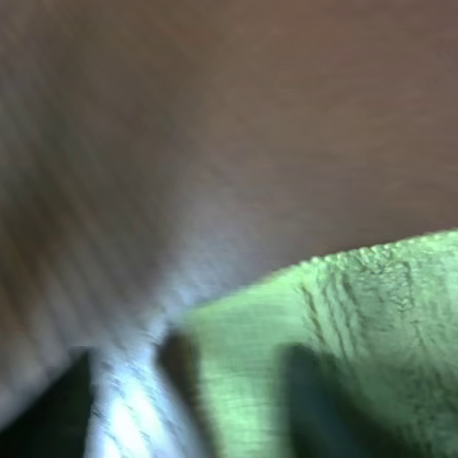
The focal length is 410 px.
How far do I need to slide sideways to line up with the cloth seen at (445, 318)? -> Right 2.1 in
